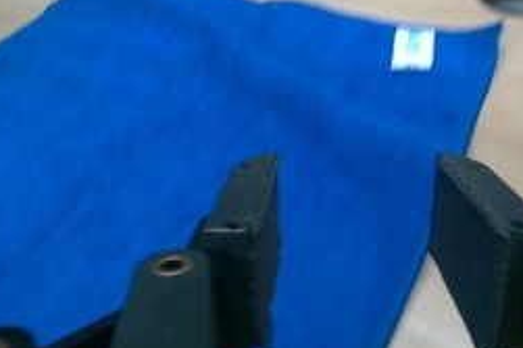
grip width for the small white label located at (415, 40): 0.020 meters
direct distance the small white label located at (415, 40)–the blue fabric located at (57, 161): 0.197 meters
